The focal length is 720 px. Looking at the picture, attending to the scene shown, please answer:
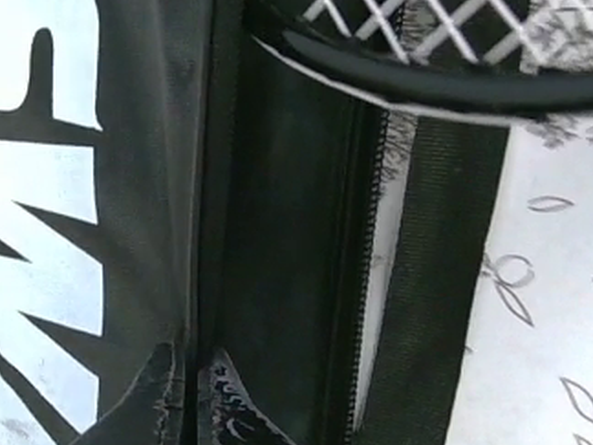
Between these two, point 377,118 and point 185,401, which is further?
point 377,118

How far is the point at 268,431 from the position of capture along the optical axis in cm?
9.6

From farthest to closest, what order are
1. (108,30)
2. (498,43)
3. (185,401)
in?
(108,30)
(498,43)
(185,401)

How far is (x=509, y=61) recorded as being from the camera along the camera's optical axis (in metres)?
0.15

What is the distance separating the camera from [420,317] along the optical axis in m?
0.16

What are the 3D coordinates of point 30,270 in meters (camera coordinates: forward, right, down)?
(0.192, -0.075, 0.013)

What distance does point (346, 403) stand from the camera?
16.4 cm

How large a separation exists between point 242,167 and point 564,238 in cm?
6.9

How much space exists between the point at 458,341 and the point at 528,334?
0.045 feet

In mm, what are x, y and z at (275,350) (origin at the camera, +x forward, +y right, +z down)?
(167, -5, 30)

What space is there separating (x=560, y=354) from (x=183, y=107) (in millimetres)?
95

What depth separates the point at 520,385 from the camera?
153mm

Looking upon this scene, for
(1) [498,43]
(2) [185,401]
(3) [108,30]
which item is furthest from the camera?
(3) [108,30]

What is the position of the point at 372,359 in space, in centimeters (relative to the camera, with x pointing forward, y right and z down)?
(16.2, 1.7, 3.1)

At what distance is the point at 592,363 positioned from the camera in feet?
0.49

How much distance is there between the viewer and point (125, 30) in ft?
0.57

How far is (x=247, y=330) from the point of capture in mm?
168

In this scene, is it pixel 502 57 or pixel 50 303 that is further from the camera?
pixel 50 303

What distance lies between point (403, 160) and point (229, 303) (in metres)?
0.05

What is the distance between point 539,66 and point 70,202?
0.12m

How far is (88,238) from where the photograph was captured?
0.18 meters

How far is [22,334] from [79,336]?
21 millimetres

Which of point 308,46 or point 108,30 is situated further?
point 108,30
